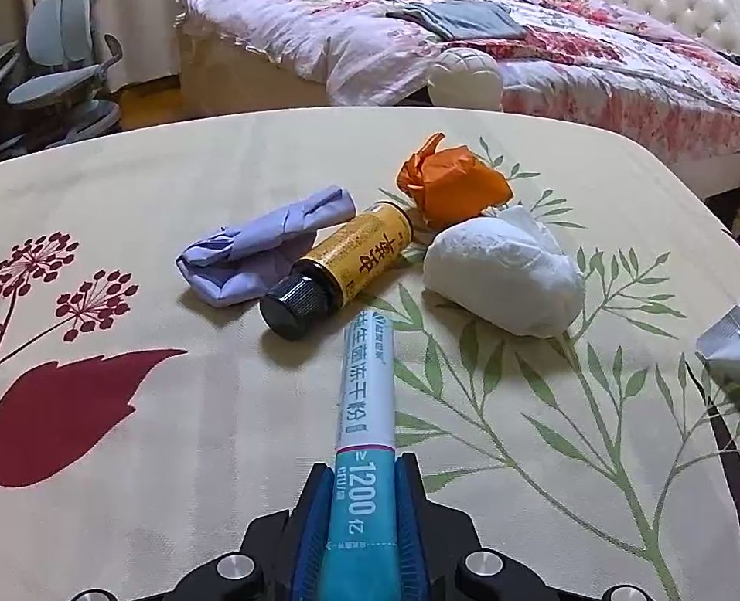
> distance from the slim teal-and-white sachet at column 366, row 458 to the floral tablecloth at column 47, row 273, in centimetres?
~18.5 cm
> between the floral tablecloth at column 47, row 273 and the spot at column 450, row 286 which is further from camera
the floral tablecloth at column 47, row 273
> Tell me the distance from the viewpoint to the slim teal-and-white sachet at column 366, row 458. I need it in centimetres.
~10.9 cm
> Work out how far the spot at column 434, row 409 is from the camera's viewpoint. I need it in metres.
~0.146 m
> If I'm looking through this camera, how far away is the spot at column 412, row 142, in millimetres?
~298 mm
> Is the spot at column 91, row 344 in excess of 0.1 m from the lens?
yes
